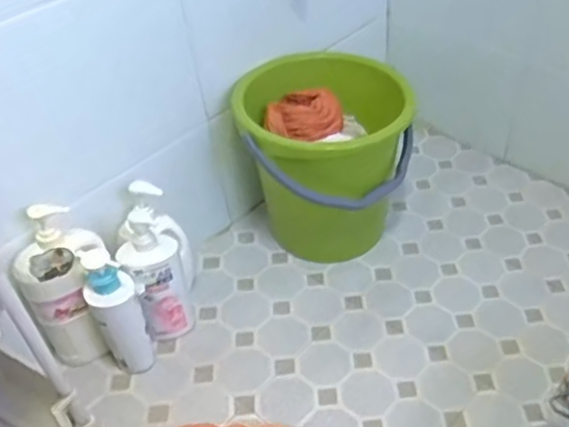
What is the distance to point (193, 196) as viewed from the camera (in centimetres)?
123.3

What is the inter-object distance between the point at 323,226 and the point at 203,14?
442mm

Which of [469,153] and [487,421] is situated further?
[469,153]

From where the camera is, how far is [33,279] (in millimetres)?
964

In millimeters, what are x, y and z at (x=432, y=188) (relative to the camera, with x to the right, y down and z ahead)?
(350, -57, 1394)

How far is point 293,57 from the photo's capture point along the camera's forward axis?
3.879 feet

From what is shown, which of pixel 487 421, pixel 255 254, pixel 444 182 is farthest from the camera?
pixel 444 182

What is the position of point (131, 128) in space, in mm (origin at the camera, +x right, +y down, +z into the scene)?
(-246, -138, 1093)

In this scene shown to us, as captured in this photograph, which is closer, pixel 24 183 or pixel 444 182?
pixel 24 183

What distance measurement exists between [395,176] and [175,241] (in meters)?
0.432

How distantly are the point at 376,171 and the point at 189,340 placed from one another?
1.506 ft

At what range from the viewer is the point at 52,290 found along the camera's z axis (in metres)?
0.980

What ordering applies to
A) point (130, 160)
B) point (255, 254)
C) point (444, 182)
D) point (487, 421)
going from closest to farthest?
1. point (487, 421)
2. point (130, 160)
3. point (255, 254)
4. point (444, 182)

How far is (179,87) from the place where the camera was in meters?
1.108

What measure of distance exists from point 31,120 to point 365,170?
1.763 feet

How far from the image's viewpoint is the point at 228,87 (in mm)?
1186

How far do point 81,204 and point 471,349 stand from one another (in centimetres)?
71.3

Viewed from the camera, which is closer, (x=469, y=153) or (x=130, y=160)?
(x=130, y=160)

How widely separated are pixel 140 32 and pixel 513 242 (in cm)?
81.4

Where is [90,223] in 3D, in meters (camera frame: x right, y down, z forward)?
(-0.313, 0.022, 1.081)

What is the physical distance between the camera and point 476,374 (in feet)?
3.350

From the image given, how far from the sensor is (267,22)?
1200 mm

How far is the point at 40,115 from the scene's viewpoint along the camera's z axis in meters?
1.016
